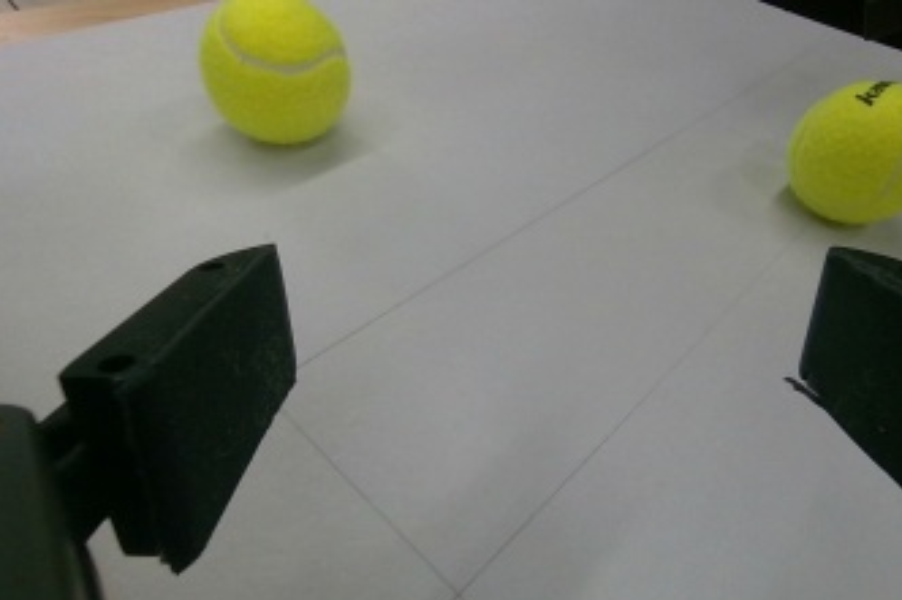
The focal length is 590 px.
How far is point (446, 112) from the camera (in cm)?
32.7
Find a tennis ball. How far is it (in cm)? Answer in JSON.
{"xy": [868, 139], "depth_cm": 25.8}
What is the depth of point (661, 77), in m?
0.399
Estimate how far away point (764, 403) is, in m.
0.211
